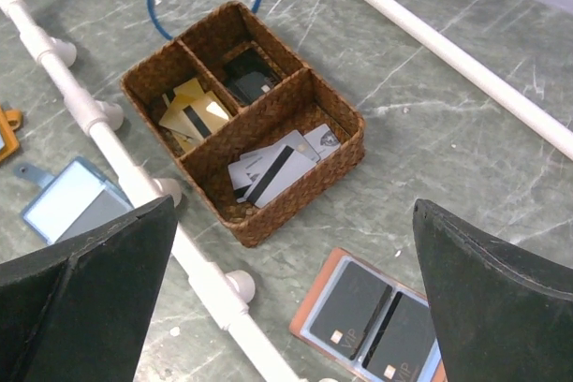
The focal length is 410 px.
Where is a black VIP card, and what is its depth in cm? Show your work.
Position in the image: (357, 300)
Opposite edges: (330, 346), (371, 273)
Size in pixels = sqrt((371 - 330)^2 + (346 - 273)^2) = 84 px
Actual size ≈ 8.6 cm
Depth = focal length * actual size / size in pixels = 410 * 8.6 / 84 = 42.0 cm
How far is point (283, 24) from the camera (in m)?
0.614
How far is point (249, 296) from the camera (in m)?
0.438
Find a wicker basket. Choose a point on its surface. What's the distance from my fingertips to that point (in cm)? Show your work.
Where the fingertips would meet: pixel (292, 206), depth ≈ 14.9 cm
Wicker basket: pixel (301, 105), depth ≈ 53.6 cm
Ahead = object depth - fingertip depth = 53.6 - 14.9 = 38.7 cm
Right of the fingertips ≈ -0.2 cm
Down from the fingertips ≈ -8.5 cm
Total distance = sqrt(ahead^2 + right^2 + down^2) = sqrt(38.7^2 + (-0.2)^2 + (-8.5)^2) = 39.6 cm
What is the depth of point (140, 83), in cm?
53.4
